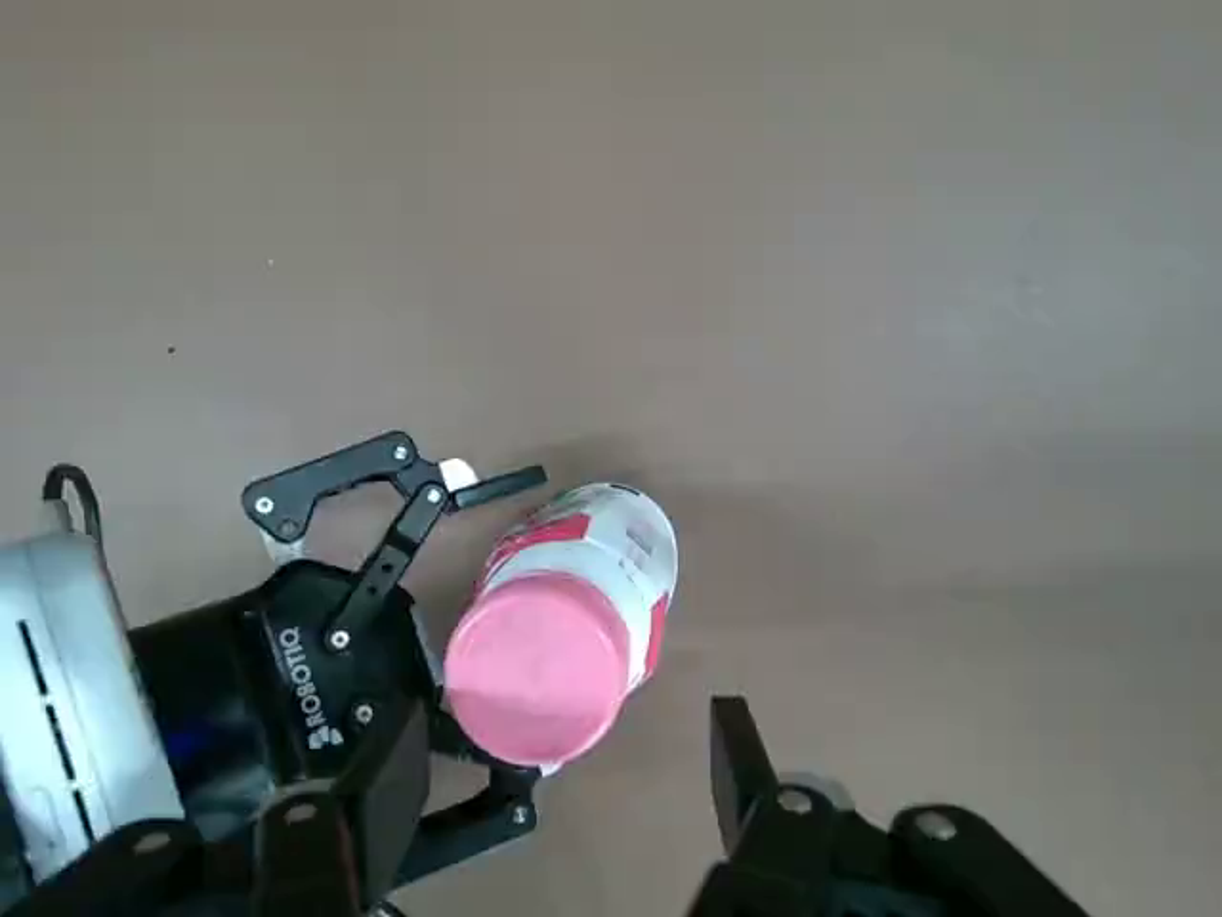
How wide should I open the fingers to get around the pink cap (inches)? Return JSON.
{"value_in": 1.5}

